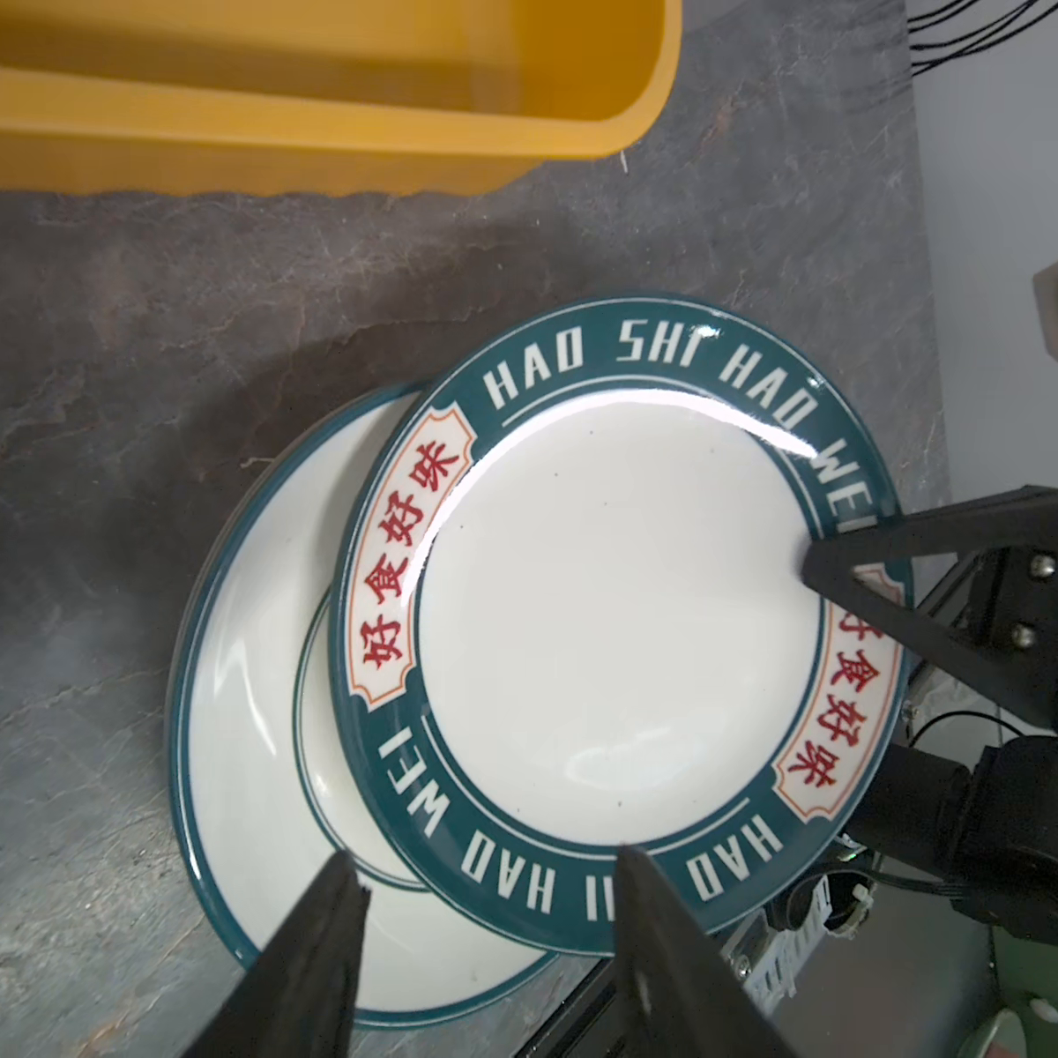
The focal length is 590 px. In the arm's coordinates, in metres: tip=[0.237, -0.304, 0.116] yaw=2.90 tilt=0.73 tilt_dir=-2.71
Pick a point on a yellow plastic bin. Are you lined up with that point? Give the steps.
Yellow plastic bin: at (123, 100)
Going straight down, the gripper lands at: (297, 718)
Offset right in the image ≈ -0.043 m
Offset up in the image ≈ 0.118 m
Image right, in the arm's axes = (cos(yaw), sin(yaw)) = (cos(2.90), sin(2.90)) = (-0.971, 0.239)
Image up, in the arm's axes = (-sin(yaw), cos(yaw)) = (-0.239, -0.971)
Move = offset right · image right + offset up · image up = -0.043 · (-0.971, 0.239) + 0.118 · (-0.239, -0.971) = (0.014, -0.125) m
New position = tip + move = (0.237, -0.304) + (0.014, -0.125) = (0.251, -0.429) m
Length of the move = √(0.014² + (-0.125)²) = 0.126 m
Lined up (within 0.02 m)? 0.126 ≥ 0.02, so no
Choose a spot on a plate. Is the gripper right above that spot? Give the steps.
Plate: at (599, 681)
Going straight down, the gripper lands at: (297, 718)
Offset right in the image ≈ 0.096 m
Offset up in the image ≈ 0.001 m
Image right, in the arm's axes = (cos(yaw), sin(yaw)) = (cos(2.90), sin(2.90)) = (-0.971, 0.239)
Image up, in the arm's axes = (-sin(yaw), cos(yaw)) = (-0.239, -0.971)
Move = offset right · image right + offset up · image up = 0.096 · (-0.971, 0.239) + 0.001 · (-0.239, -0.971) = (-0.093, 0.022) m
New position = tip + move = (0.237, -0.304) + (-0.093, 0.022) = (0.144, -0.282) m
Length of the move = √((-0.093)² + 0.022²) = 0.096 m
Lined up (within 0.02 m)? 0.096 ≥ 0.02, so no
